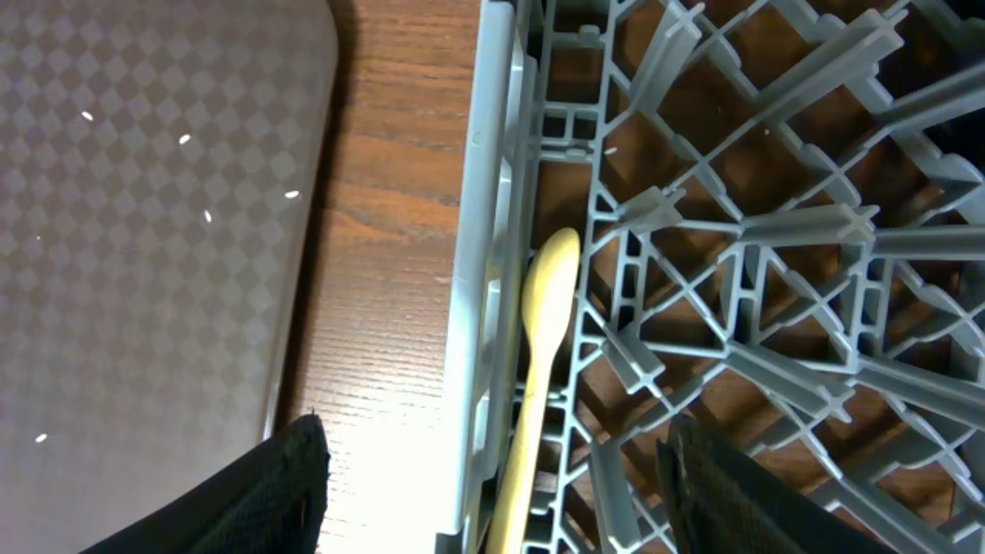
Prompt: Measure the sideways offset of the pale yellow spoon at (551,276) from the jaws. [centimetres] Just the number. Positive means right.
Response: 2.6

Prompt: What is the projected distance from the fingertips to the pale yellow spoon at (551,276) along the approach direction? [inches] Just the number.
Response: 4.6

